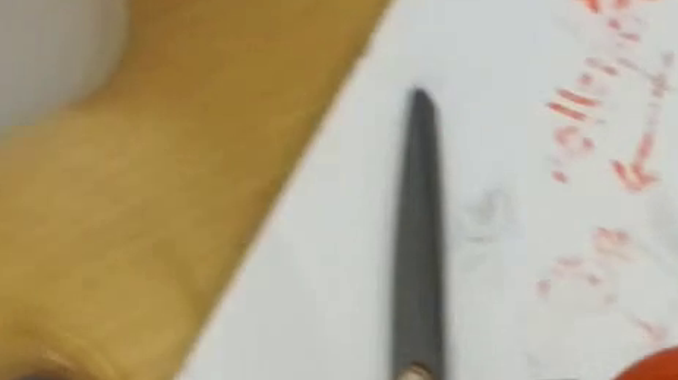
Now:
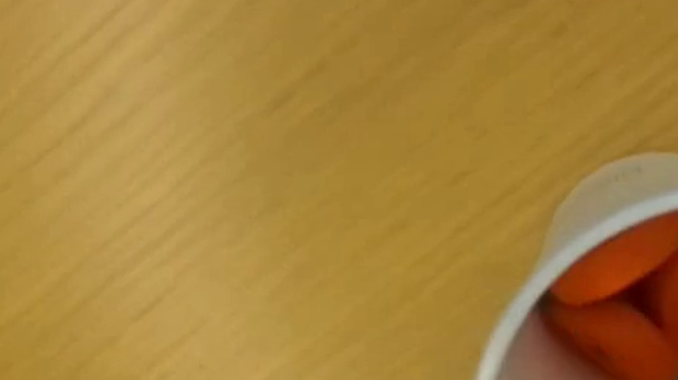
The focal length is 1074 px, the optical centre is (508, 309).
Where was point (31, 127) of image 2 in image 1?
out of view
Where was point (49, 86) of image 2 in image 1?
out of view
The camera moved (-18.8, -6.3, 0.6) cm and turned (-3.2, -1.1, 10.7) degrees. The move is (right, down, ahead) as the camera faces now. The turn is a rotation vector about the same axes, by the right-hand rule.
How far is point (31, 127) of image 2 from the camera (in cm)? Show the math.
Match in image 1: out of view, so can't triangulate
Depth ≈ 28.2 cm
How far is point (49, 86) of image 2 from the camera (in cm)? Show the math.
Match in image 1: out of view, so can't triangulate
Depth ≈ 27.8 cm
